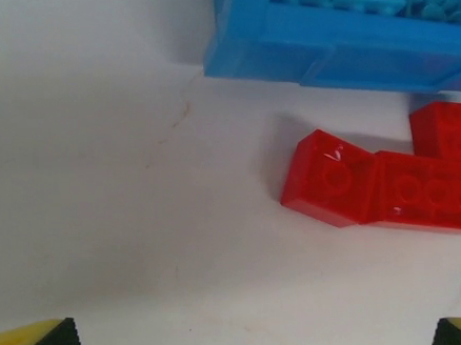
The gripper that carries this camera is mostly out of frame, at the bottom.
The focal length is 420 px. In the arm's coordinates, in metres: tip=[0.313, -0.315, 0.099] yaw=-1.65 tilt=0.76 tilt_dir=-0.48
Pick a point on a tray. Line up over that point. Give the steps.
Tray: at (373, 53)
Where the gripper would land: (187, 318)
Gap right in the image ≈ 0.059 m
Gap up in the image ≈ 0.097 m
Image right, in the arm's axes = (cos(yaw), sin(yaw)) = (cos(-1.65), sin(-1.65)) = (-0.079, -0.997)
Image up, in the arm's axes = (-sin(yaw), cos(yaw)) = (0.997, -0.079)
Move = gap right × image right + gap up × image up = 0.059 × (-0.079, -0.997) + 0.097 × (0.997, -0.079) = (0.092, -0.066) m
New position = tip + move = (0.313, -0.315) + (0.092, -0.066) = (0.405, -0.381) m
Length of the move = √(0.092² + (-0.066)²) = 0.113 m
Already lined up (within 0.02 m)? 0.113 ≥ 0.02, so no
